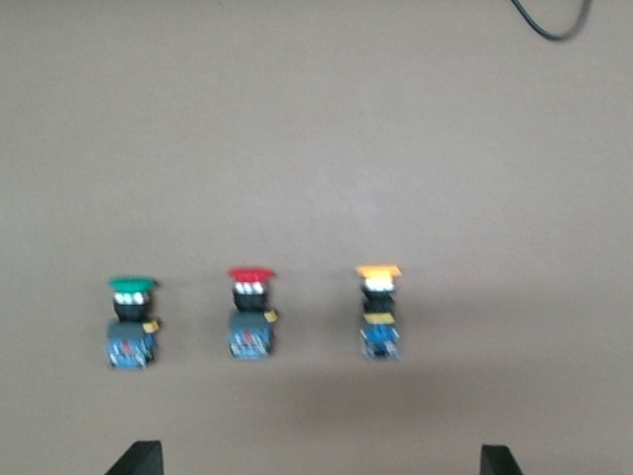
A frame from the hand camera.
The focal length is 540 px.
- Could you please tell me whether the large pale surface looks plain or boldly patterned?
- Plain, with no bold pattern
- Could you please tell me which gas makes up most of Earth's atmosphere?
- Nitrogen makes up most of Earth's atmosphere.
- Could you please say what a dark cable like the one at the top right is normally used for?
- Carrying power or signals
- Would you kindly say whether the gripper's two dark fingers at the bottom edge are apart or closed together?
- The two gripper fingers are apart.
- How far is the green button at (134, 323) from the point at (343, 327) in centimetres? No need to be exact.
- 19 centimetres
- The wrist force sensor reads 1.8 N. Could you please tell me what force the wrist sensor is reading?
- 1.8 N
